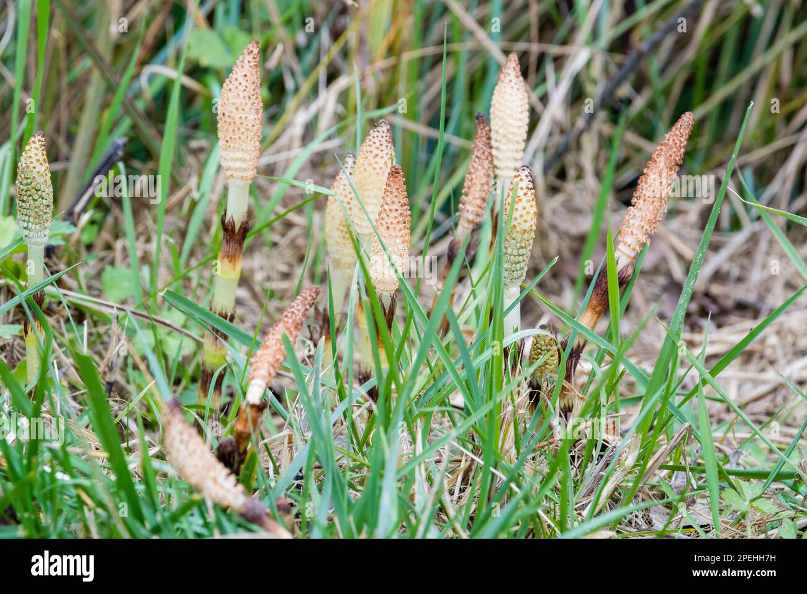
> how long the pale stem at (31, 333) in real life
A rough figure will do. Don't use digits.
Sixty-five millimetres.
> So how far away from us is the pale stem at (31, 333) in this picture? A rough figure will do. Don't use digits.
Five hundred fifty-six millimetres.
